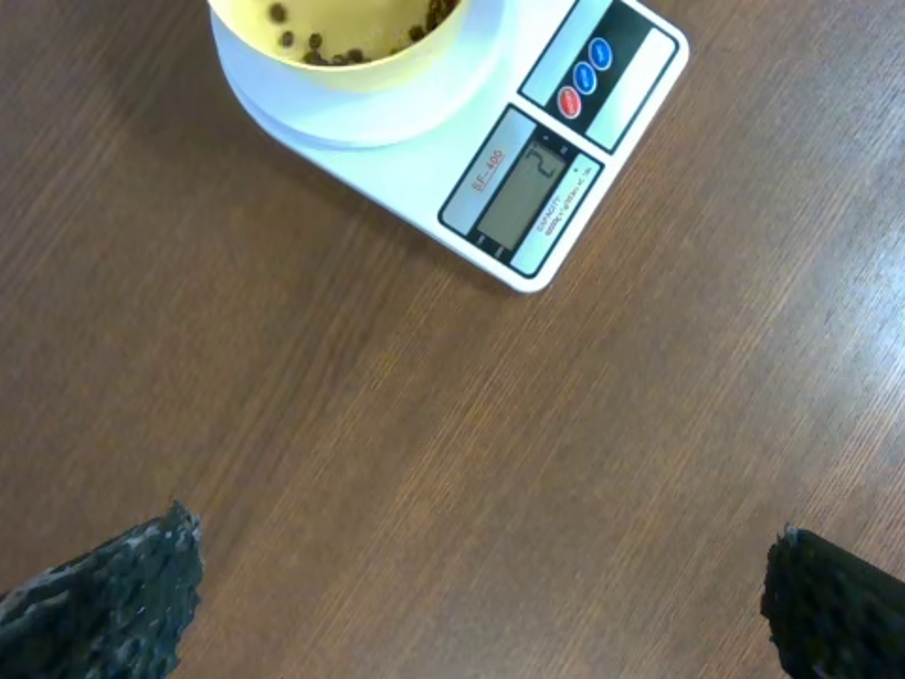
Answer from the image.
Query: how much sideways and how much vertical for the gripper to target the scale seen at (485, 149)
A. 0.3 cm left, 2.5 cm up B. 0.3 cm left, 2.5 cm down
Result: A
Query: Operator question: how far should I jog the arm left/right and up/down to center on the display seen at (540, 168)?
A. 2.3 cm right, 1.7 cm up B. 2.3 cm left, 1.7 cm up
Result: A
Query: Along the direction of approach, how far does the scale seen at (485, 149) lie ahead of the tips?
A. 45.9 cm B. 23.3 cm C. 90.4 cm
Result: B
Query: If I'm looking through this camera, how far away is the display seen at (540, 168)?
A. 85.2 cm B. 144.7 cm C. 50.2 cm D. 29.6 cm
Result: D
